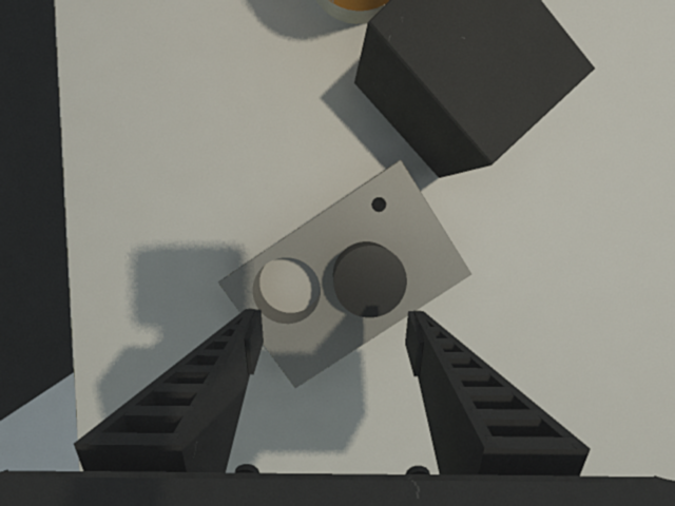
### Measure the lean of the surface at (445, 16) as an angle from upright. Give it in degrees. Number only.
90

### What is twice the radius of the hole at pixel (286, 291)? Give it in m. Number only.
0.040

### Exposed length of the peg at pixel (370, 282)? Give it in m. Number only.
0.023

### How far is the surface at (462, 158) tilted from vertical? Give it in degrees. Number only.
0

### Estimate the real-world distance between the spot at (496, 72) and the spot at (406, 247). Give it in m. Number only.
0.098

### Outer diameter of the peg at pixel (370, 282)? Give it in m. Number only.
0.038

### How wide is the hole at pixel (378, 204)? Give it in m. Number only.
0.009

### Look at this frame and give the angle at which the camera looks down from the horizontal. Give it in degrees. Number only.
83

